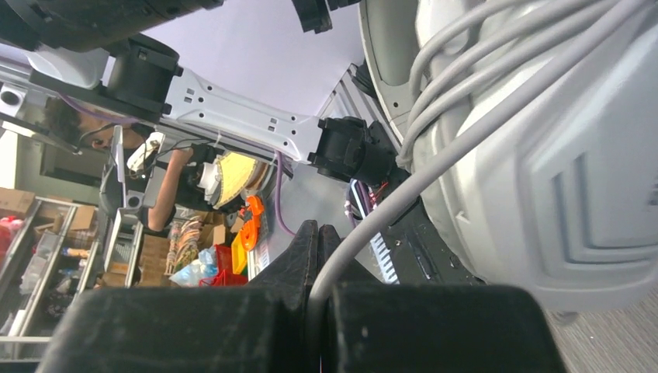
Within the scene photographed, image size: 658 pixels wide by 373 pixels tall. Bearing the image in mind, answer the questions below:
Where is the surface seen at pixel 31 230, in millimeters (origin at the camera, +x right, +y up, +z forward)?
(-2794, -378, 3160)

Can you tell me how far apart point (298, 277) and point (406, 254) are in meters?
0.407

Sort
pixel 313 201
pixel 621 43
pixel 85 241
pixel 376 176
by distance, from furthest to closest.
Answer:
pixel 85 241 > pixel 313 201 > pixel 376 176 > pixel 621 43

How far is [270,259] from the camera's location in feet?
2.758

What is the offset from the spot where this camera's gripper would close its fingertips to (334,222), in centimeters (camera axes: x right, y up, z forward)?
(2.2, -4.3, 49.5)

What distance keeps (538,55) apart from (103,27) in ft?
0.541

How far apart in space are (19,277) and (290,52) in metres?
3.588

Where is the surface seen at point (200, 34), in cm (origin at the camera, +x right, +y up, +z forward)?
(-24.0, 30.1, 64.5)

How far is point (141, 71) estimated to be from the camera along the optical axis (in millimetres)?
379

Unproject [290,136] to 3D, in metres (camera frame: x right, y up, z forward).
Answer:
(-0.045, 0.071, 0.439)

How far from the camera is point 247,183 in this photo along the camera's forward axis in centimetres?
92.7

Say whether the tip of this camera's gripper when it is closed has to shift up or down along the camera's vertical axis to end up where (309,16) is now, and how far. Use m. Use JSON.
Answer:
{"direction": "up", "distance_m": 0.105}

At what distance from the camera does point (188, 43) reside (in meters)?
0.652

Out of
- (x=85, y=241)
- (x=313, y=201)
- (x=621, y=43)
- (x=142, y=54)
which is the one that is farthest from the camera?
(x=85, y=241)

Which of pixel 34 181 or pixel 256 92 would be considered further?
pixel 34 181

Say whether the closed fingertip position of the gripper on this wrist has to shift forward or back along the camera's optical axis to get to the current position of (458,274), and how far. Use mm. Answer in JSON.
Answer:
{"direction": "forward", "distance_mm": 249}

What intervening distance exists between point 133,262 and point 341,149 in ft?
12.208

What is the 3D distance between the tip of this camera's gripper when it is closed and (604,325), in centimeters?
28.1

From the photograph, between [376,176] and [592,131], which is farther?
[376,176]

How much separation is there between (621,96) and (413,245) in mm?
401

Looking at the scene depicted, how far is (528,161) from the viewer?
89 mm

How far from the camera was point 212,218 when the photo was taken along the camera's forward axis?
3564mm

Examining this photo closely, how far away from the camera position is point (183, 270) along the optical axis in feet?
10.216

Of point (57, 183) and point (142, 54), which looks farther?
point (57, 183)

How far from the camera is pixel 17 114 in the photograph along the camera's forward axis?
62.9 cm

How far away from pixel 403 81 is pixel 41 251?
400.3 cm

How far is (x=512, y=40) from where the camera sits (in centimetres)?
8.2
